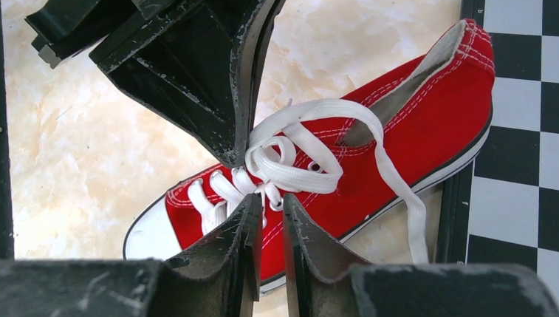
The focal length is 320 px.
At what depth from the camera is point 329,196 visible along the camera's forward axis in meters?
0.181

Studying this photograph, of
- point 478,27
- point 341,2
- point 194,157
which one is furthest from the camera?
point 341,2

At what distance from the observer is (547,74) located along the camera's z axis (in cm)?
20.6

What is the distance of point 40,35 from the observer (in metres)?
0.106

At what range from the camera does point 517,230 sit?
0.182 metres

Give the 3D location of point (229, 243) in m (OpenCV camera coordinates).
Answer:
(-0.014, 0.023, 0.088)

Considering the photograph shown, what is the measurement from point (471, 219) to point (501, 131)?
6.1 centimetres

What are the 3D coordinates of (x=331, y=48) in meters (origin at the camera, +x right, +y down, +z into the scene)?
(0.043, -0.091, 0.265)

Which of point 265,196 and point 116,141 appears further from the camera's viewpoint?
point 116,141

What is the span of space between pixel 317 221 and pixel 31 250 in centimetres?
24.1

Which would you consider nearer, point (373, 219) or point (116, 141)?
point (373, 219)

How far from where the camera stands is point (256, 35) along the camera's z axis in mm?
116

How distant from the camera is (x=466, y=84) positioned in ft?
0.519

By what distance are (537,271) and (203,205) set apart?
0.191 metres

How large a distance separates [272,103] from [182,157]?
0.278 ft

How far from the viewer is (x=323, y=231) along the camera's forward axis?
0.329ft

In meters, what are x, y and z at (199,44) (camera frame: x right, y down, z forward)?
(-0.031, -0.044, 0.123)

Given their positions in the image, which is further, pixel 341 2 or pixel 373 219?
pixel 341 2

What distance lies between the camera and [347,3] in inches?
10.85

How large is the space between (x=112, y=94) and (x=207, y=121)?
0.186 metres

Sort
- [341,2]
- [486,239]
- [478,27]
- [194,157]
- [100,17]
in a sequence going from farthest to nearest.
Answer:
1. [341,2]
2. [194,157]
3. [486,239]
4. [478,27]
5. [100,17]

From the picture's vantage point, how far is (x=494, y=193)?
190mm

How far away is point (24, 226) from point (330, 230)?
10.18 inches
